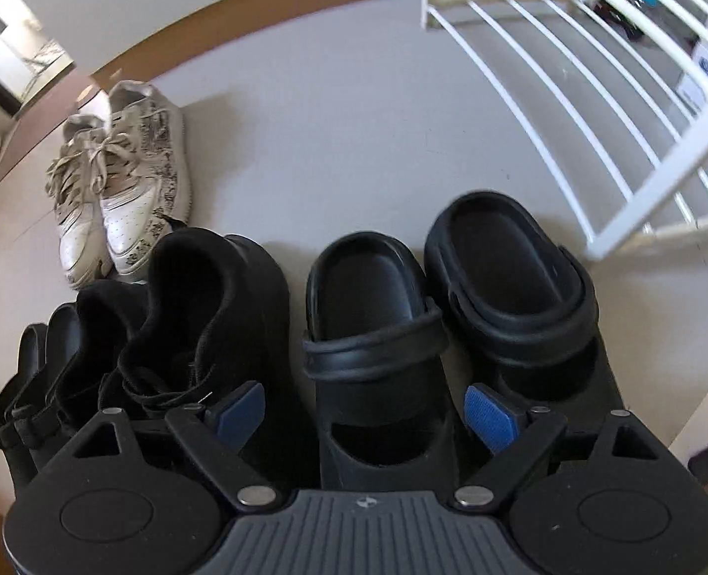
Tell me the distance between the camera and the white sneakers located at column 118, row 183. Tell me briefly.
Roughly 34.8 cm.
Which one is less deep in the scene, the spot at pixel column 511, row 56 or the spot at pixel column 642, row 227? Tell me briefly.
The spot at pixel column 642, row 227 is closest.
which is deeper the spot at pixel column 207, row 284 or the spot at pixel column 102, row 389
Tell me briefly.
The spot at pixel column 207, row 284, I'd say.
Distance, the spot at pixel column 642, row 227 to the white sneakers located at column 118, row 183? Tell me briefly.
Roughly 49.6 cm in a straight line.
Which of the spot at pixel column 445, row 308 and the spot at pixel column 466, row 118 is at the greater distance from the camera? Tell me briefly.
Probably the spot at pixel column 466, row 118.
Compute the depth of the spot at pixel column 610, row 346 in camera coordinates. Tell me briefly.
25.9 cm or so.
